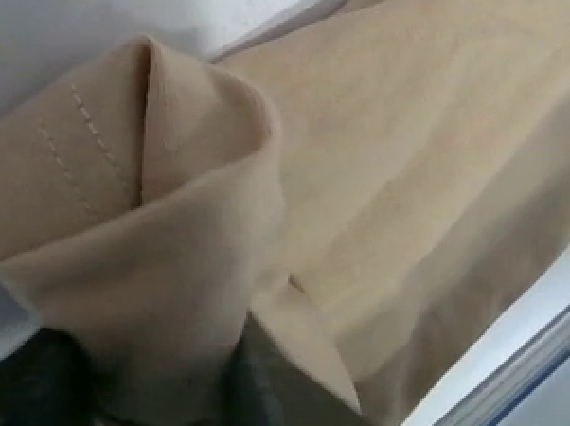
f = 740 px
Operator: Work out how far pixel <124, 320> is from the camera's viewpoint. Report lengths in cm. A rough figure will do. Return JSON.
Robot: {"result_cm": 12}
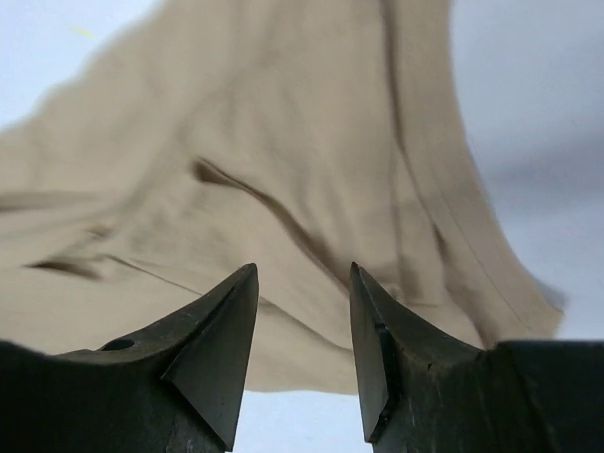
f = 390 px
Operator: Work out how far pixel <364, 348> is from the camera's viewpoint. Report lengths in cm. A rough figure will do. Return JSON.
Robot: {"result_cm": 10}
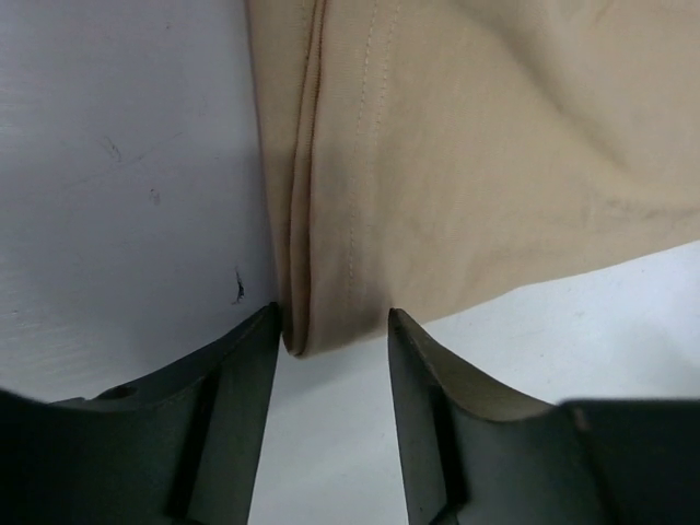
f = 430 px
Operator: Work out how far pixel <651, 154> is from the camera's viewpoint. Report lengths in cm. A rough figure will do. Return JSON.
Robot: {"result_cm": 21}
